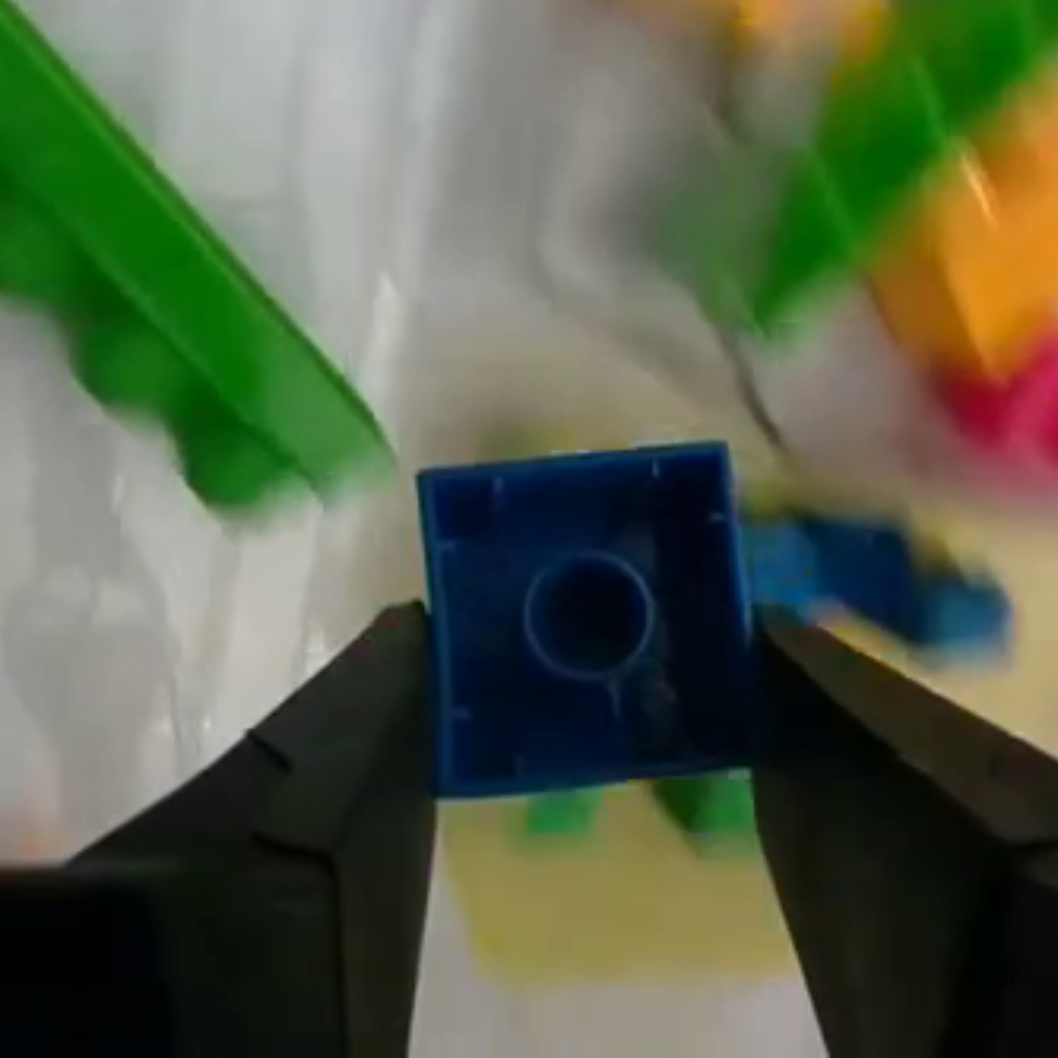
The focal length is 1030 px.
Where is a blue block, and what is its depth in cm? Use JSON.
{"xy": [584, 555], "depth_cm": 9.6}
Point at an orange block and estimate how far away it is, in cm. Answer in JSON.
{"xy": [1034, 223], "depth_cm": 26.3}
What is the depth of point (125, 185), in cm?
19.0
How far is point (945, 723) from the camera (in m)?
0.076
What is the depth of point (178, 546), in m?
0.249
